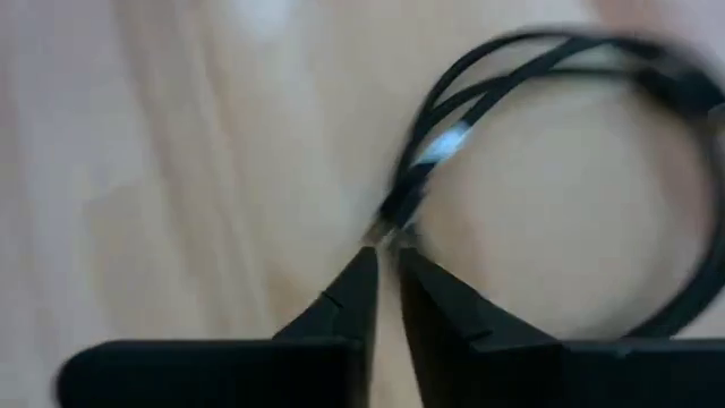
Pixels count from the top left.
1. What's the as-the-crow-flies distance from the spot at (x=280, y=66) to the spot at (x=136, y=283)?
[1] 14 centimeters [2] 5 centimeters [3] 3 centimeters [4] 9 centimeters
[1] 14 centimeters
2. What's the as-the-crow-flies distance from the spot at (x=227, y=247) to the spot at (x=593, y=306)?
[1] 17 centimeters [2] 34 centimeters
[1] 17 centimeters
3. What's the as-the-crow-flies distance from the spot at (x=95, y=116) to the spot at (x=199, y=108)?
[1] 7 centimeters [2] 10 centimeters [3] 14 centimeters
[1] 7 centimeters
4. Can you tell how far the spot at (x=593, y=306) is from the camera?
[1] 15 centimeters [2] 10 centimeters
[1] 15 centimeters
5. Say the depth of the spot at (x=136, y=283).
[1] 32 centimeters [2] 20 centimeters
[2] 20 centimeters
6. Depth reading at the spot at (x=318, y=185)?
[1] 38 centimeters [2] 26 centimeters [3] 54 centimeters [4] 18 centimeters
[4] 18 centimeters
